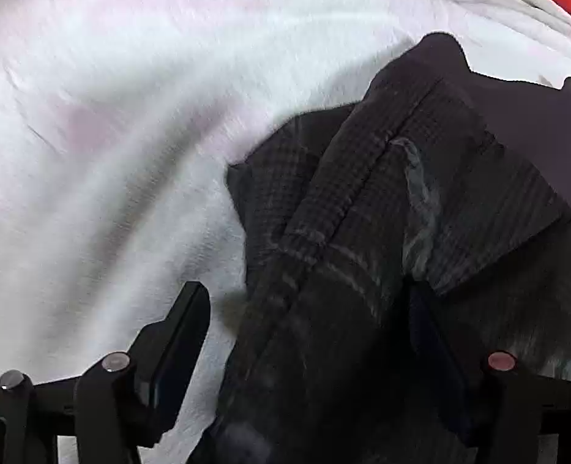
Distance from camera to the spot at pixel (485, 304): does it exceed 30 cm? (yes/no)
no

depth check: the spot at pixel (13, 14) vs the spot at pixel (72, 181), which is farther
The spot at pixel (13, 14), by depth.

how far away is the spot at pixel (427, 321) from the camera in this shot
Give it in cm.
Roughly 9.0 cm from the viewpoint.

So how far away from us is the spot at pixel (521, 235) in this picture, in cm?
11.1 cm or so.

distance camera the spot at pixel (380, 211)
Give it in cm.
That's 10.2 cm.

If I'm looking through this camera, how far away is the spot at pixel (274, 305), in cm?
The depth is 9.1 cm.

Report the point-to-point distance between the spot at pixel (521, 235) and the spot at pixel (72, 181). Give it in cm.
17.4 cm

